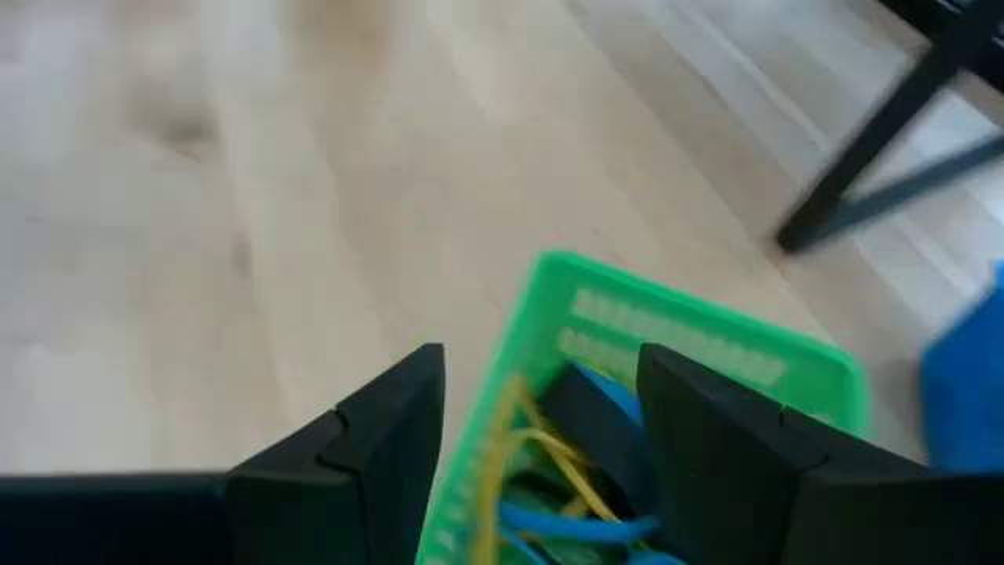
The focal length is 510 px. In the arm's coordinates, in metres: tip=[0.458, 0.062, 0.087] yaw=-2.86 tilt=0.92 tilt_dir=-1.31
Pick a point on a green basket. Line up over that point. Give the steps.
Green basket: at (750, 355)
Where the gripper would land: (524, 445)
Gap right in the image ≈ 0.079 m
Gap up in the image ≈ 0.030 m
Image right, in the arm's axes = (cos(yaw), sin(yaw)) = (cos(-2.86), sin(-2.86)) = (-0.961, -0.278)
Image up, in the arm's axes = (-sin(yaw), cos(yaw)) = (0.278, -0.961)
Move = gap right · image right + gap up · image up = 0.079 · (-0.961, -0.278) + 0.030 · (0.278, -0.961) = (-0.068, -0.051) m
New position = tip + move = (0.458, 0.062) + (-0.068, -0.051) = (0.390, 0.011) m
Distance to move = √((-0.068)² + (-0.051)²) = 0.085 m
Lined up before the move (within 0.02 m)? 0.085 ≥ 0.02, so no
